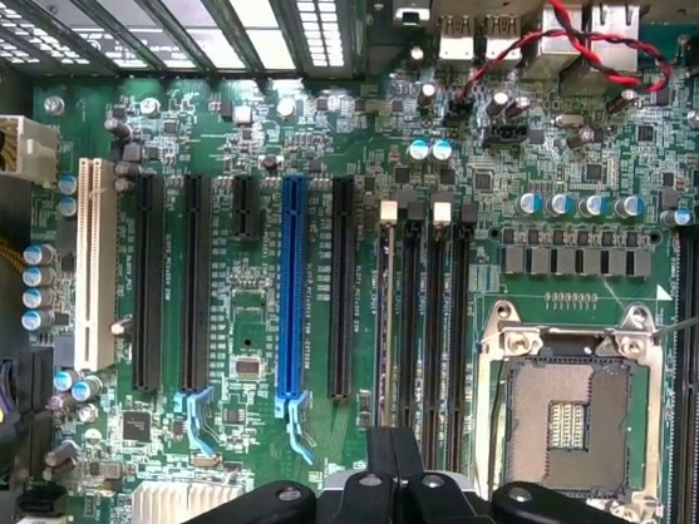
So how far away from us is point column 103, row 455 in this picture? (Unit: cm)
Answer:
21.3
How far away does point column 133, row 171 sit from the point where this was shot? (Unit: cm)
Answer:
20.5
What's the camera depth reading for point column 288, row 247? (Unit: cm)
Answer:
20.0
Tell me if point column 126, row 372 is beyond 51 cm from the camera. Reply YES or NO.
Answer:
NO.
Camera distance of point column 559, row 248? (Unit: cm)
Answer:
20.3
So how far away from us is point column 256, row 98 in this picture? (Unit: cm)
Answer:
20.9
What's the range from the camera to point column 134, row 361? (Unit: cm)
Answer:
20.6
